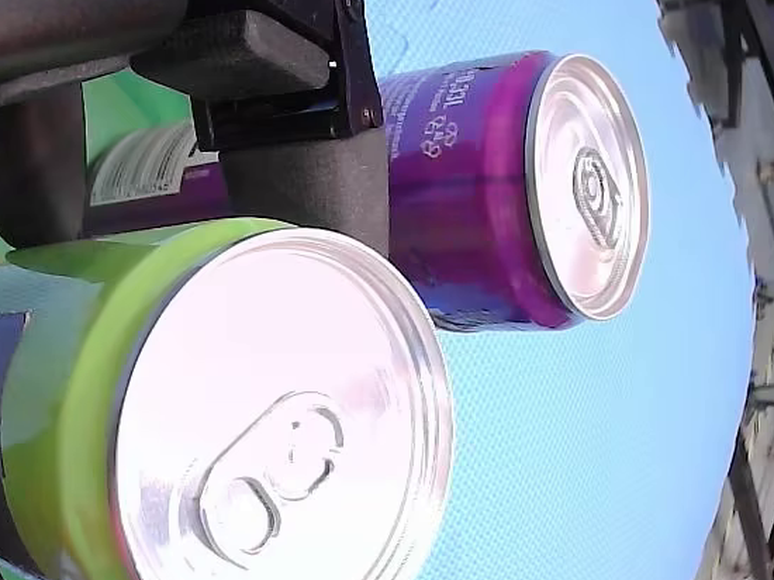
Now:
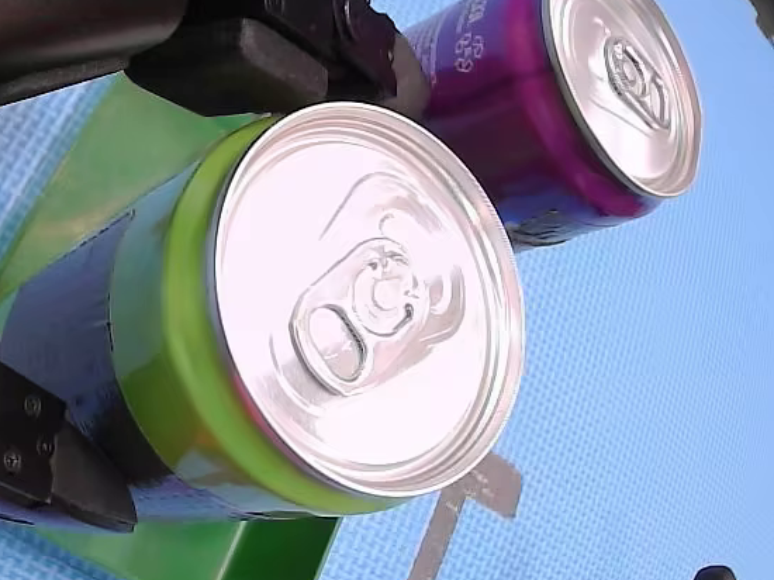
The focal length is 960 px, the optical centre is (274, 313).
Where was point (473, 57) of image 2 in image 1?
[443, 143]
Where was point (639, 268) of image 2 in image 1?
hidden
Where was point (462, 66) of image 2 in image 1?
[428, 150]
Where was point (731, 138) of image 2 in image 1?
hidden
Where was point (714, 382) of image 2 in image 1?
[566, 438]
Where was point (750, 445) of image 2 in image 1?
[590, 504]
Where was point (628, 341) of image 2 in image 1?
[491, 386]
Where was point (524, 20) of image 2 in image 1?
[506, 120]
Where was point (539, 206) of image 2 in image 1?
[470, 300]
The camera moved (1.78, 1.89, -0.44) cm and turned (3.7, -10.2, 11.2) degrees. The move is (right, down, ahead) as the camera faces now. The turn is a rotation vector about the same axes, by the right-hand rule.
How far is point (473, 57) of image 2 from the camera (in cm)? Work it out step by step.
Same point in image 1: (443, 143)
Lens distortion: too large to triangulate
Estimated depth ≈ 16.9 cm
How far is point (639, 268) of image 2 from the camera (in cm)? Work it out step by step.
Same point in image 1: hidden, so can't triangulate
Estimated depth ≈ 39.2 cm
